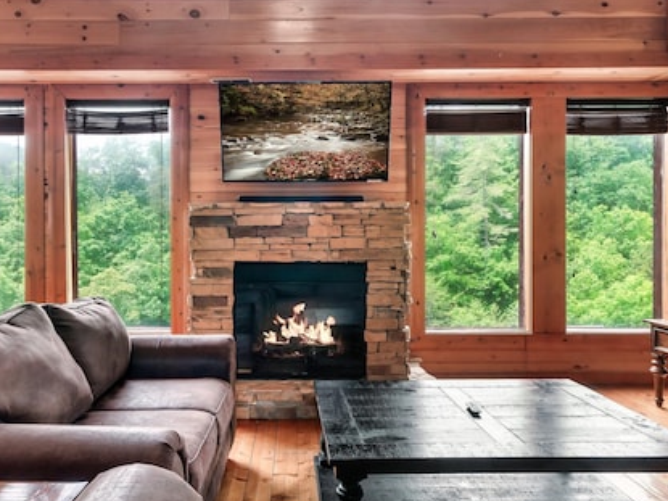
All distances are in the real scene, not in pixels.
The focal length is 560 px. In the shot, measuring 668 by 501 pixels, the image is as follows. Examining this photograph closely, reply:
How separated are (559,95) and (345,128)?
1693 millimetres

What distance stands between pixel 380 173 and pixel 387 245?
59cm

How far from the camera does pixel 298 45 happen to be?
3782mm

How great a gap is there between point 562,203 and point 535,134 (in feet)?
1.88

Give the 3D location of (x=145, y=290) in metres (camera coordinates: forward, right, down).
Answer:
(4.32, -1.47, 0.31)

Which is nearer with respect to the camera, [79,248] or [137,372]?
[137,372]

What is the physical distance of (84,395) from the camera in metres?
2.04

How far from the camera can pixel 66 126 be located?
4.19 metres

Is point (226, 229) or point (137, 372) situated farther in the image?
point (226, 229)

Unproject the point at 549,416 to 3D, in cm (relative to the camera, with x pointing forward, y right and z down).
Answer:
(224, 83, 64)

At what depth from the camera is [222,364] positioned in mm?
2744

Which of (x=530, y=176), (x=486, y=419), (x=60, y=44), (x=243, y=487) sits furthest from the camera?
(x=530, y=176)

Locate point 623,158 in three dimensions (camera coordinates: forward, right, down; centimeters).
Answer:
(452, 225, -72)

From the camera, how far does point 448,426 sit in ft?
6.87

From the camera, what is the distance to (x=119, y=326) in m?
2.67

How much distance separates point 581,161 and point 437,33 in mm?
1603

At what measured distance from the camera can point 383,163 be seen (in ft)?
13.7

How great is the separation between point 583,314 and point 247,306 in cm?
262

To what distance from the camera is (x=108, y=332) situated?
2.50 meters

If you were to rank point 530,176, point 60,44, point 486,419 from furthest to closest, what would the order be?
point 530,176
point 60,44
point 486,419

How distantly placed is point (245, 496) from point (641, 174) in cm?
384

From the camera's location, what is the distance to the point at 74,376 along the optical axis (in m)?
2.02

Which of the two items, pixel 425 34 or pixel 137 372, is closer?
pixel 137 372
